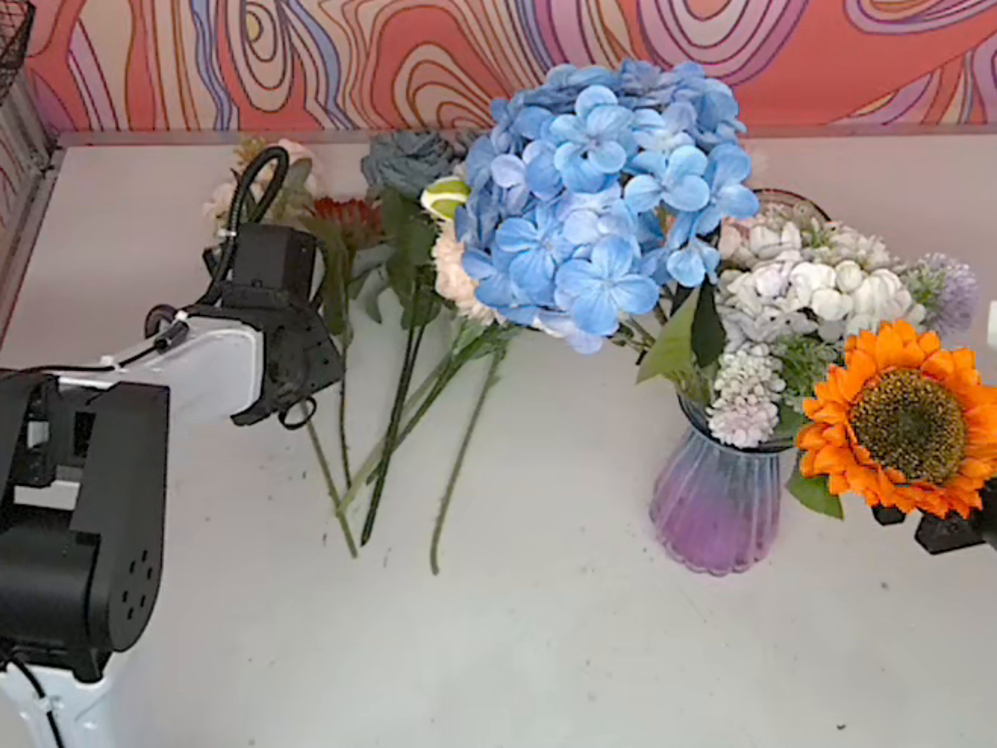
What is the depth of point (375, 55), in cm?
119.9
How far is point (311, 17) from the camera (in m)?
1.168
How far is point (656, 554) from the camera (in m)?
0.921
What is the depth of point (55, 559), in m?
0.508
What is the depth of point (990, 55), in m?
1.230
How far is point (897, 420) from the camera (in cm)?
54.4
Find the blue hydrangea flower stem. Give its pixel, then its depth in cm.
(587, 183), 55.7 cm
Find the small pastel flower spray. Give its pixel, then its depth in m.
(452, 197), 0.642 m
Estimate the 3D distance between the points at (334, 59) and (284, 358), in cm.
51.7
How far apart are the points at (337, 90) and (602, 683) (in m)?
0.694
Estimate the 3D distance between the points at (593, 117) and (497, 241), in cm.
8.1
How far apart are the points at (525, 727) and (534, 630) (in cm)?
7.3
